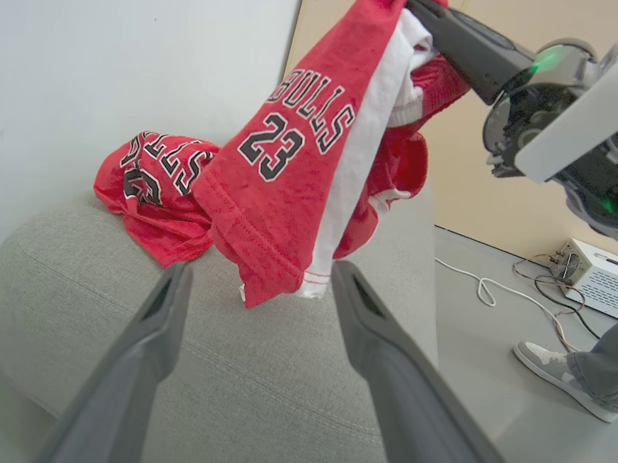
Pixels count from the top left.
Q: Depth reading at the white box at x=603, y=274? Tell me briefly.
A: 53.8 in, roughly.
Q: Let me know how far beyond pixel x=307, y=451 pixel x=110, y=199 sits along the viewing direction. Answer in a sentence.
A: Depth difference is 4.0 in.
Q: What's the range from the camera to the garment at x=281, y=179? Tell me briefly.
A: 7.7 in, roughly.
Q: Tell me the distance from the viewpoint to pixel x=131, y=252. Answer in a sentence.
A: It's 14.7 in away.
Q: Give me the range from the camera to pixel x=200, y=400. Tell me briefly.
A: 12.4 in or so.
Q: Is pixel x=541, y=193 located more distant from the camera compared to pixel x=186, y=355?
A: yes
